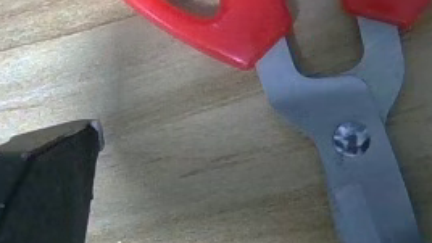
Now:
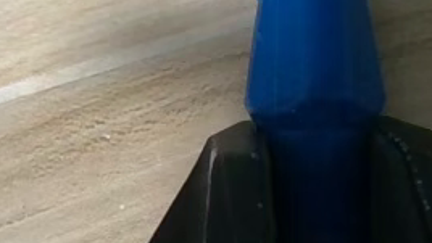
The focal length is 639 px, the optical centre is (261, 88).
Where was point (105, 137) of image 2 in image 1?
out of view
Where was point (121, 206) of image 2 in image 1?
out of view
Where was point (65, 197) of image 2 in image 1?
out of view
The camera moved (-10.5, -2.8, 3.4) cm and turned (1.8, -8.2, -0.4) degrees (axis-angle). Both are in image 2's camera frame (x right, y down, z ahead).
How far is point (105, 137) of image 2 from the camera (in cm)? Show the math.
Match in image 1: out of view, so can't triangulate
Depth by eye ≈ 12.3 cm
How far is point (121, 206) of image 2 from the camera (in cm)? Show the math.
Match in image 1: out of view, so can't triangulate
Depth by eye ≈ 12.0 cm
